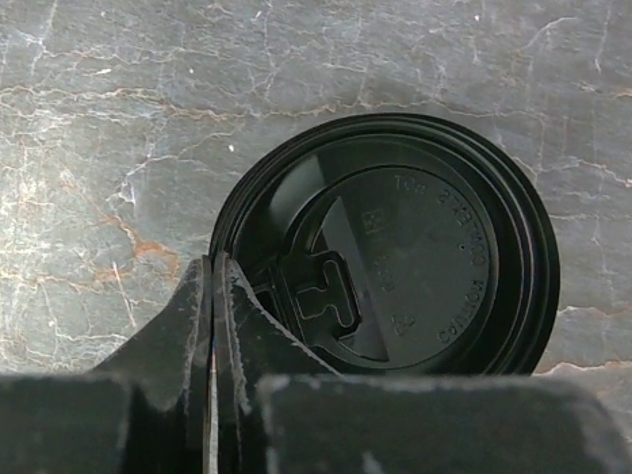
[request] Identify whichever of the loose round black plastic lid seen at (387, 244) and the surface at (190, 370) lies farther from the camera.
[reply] the loose round black plastic lid seen at (387, 244)
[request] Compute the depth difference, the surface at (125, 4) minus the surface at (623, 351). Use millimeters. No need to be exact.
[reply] -38 millimeters
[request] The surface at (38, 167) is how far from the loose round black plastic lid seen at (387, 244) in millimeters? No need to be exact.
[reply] 120 millimeters
